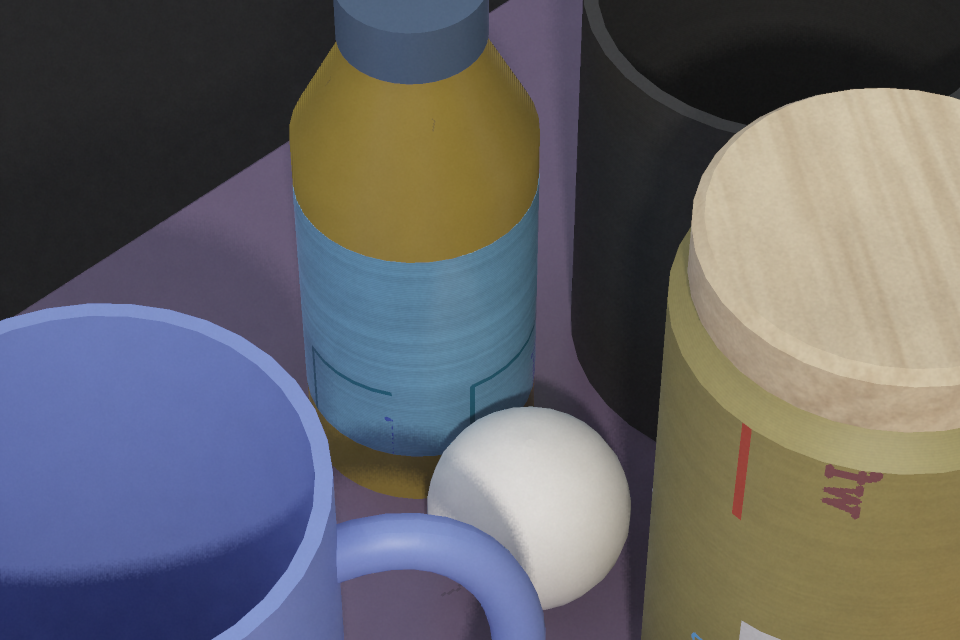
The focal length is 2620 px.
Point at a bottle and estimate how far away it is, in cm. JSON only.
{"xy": [414, 236], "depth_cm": 51.8}
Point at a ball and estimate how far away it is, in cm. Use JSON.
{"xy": [539, 496], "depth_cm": 53.0}
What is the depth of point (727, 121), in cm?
51.4
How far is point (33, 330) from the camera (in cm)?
46.1
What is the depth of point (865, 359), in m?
0.408
